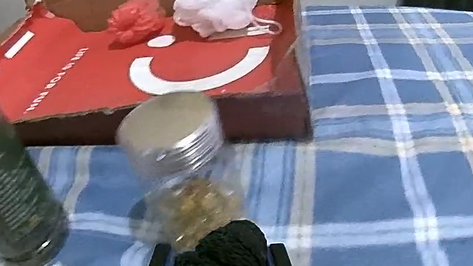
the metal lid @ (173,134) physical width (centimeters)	3.9
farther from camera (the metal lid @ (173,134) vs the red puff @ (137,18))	red puff
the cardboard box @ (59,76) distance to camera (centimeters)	38.6
